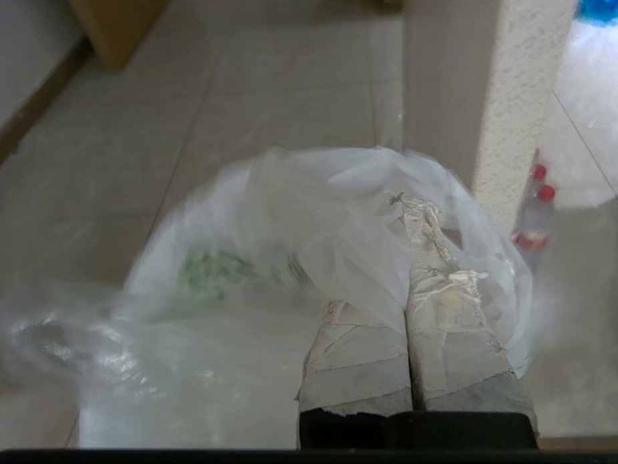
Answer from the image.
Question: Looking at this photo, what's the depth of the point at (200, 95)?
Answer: 1.63 m

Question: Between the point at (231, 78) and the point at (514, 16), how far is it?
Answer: 1.59 m

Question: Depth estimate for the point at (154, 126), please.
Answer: 1.53 m

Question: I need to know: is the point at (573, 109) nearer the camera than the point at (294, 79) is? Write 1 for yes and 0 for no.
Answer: 1

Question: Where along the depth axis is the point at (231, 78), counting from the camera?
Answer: 1.69 m

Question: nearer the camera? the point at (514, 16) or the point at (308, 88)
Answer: the point at (514, 16)

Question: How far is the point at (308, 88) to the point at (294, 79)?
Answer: 0.09 m

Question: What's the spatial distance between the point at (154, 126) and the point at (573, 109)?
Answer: 1.38 m

